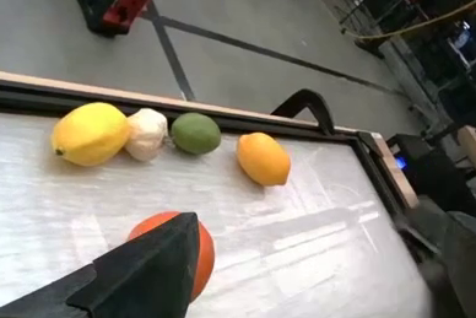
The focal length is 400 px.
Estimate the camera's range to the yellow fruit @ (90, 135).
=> 31.6cm
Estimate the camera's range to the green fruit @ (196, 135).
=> 42.4cm
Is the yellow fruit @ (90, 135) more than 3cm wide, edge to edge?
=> yes
